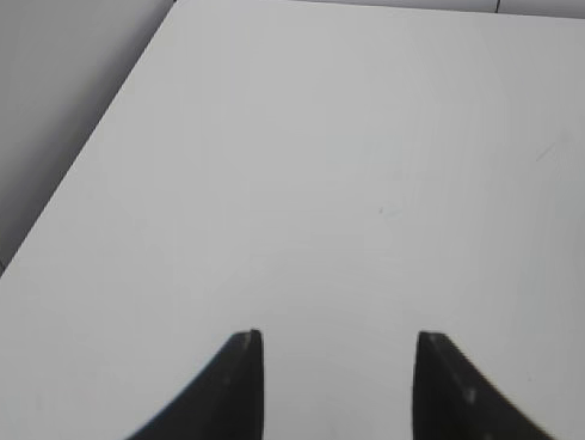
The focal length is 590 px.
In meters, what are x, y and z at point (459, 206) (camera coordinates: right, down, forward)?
(0.138, -0.011, 0.479)

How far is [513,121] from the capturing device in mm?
548

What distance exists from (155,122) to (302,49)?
186 millimetres

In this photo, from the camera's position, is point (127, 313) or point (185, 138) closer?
point (127, 313)

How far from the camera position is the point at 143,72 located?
631mm

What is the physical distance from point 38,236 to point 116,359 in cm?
14.0

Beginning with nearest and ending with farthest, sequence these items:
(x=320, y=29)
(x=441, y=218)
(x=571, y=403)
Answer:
1. (x=571, y=403)
2. (x=441, y=218)
3. (x=320, y=29)

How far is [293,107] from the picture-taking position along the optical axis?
578 mm

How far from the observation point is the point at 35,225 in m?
0.490

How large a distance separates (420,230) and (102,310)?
246 mm

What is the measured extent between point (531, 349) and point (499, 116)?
253 mm

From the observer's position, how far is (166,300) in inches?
16.95

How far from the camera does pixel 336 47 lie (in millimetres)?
648

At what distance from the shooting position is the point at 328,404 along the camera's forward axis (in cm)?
37.0

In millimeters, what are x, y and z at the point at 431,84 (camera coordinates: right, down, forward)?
(142, -139, 594)

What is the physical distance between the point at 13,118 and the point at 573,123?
1.635 feet

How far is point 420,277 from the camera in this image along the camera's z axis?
43.1 cm

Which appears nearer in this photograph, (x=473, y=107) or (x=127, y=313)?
(x=127, y=313)

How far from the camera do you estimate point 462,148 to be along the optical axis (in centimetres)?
52.6

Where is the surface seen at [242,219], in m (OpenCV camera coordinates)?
(-0.040, 0.000, 0.480)

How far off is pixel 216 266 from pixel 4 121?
0.722 ft

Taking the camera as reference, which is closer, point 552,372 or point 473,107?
point 552,372

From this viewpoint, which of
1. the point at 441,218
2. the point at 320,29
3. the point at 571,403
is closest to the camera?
the point at 571,403
